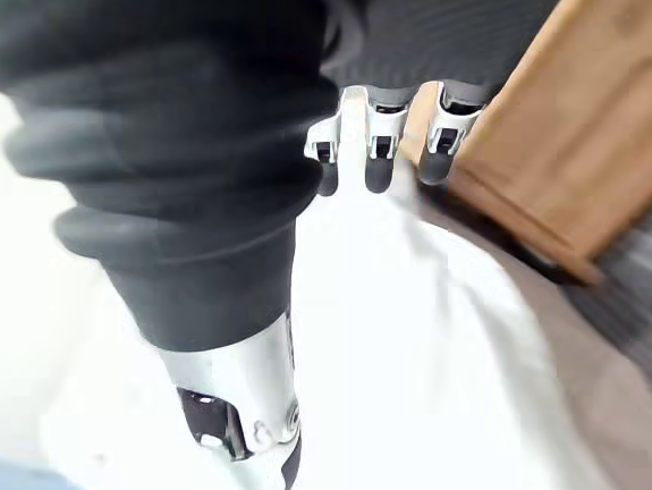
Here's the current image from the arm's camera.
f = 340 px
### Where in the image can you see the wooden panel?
<590, 103>

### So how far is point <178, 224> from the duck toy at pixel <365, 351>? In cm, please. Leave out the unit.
not in this picture

